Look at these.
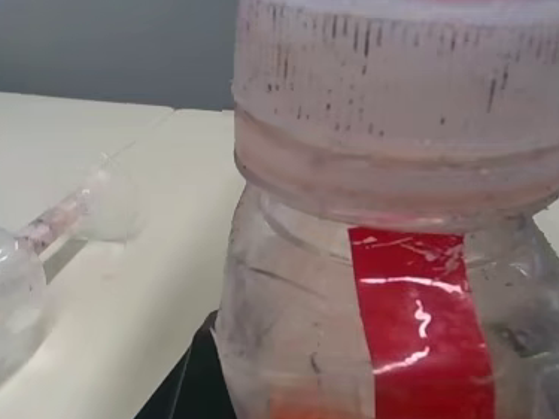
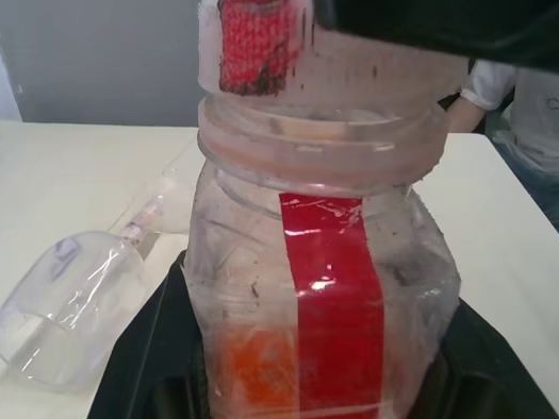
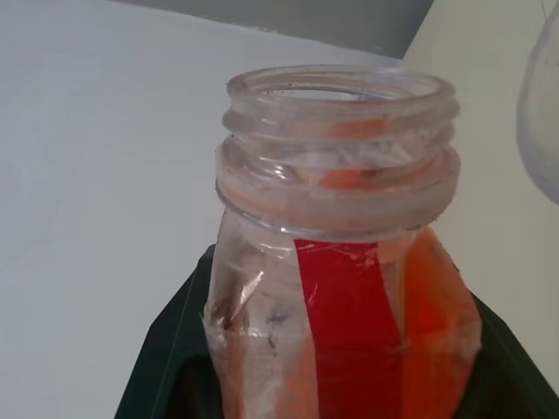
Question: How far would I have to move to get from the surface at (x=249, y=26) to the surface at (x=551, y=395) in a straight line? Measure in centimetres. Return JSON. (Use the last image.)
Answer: {"value_cm": 85.8}

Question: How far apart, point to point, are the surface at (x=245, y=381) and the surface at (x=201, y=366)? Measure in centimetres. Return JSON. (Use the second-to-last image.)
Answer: {"value_cm": 0.7}

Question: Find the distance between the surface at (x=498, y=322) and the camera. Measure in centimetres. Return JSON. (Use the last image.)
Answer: {"value_cm": 7.4}

